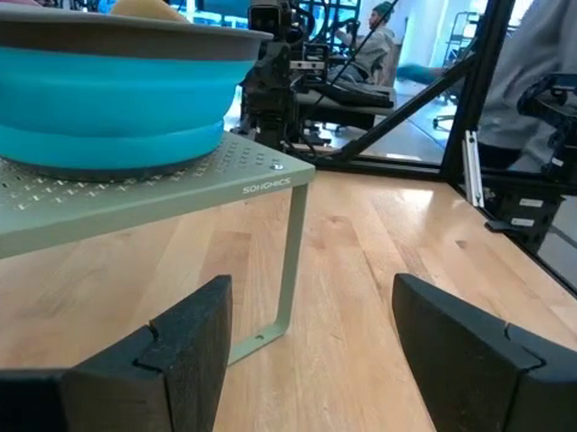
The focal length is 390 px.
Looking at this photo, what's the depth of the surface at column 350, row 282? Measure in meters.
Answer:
0.421
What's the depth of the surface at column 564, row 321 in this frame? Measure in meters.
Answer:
0.403
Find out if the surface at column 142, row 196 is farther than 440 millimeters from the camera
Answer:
No
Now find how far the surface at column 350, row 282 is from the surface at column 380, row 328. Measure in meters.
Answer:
0.072
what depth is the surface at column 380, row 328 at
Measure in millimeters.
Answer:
359
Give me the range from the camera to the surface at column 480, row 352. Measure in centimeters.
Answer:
6.9
